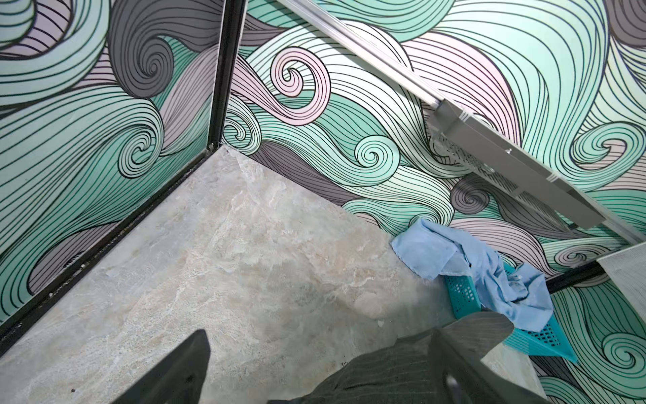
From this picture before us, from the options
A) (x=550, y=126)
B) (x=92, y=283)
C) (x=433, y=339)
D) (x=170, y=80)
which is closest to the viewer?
(x=433, y=339)

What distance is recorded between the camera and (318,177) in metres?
0.738

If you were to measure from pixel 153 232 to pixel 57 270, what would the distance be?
14.0 centimetres

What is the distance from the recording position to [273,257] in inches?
20.72

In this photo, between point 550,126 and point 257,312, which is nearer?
point 257,312

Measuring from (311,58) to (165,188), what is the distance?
46.5cm

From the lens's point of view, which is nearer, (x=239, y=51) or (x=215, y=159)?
(x=239, y=51)

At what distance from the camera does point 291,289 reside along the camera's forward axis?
1.630 ft

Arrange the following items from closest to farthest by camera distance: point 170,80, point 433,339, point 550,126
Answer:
point 433,339 < point 170,80 < point 550,126

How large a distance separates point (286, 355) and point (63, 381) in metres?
0.297

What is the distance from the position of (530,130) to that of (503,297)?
0.484 meters

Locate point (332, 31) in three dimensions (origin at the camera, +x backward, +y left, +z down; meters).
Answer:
(-0.488, -0.031, -0.355)

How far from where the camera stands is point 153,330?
35.3 cm

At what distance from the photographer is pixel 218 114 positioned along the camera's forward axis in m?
0.642

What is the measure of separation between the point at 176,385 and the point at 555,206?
684 mm

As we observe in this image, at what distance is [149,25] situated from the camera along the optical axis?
0.340 metres

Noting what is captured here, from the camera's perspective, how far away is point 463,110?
51.7 cm

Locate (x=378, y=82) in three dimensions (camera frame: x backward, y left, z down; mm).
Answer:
(-549, -146, -282)

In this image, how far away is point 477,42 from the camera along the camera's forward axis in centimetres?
47.2

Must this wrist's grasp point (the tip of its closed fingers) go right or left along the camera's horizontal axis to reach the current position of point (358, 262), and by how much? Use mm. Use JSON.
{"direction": "right", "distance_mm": 113}

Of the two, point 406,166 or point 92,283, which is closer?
point 92,283

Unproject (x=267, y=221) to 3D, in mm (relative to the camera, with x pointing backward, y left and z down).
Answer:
(-584, 131, 33)

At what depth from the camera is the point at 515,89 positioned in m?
0.505

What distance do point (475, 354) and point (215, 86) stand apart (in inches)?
28.69

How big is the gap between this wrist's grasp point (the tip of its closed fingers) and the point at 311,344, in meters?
0.400

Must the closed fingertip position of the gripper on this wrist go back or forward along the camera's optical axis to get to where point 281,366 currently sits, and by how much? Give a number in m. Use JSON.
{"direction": "forward", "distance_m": 0.303}

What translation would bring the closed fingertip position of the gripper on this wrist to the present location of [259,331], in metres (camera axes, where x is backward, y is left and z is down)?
(-0.323, 0.107, 0.163)
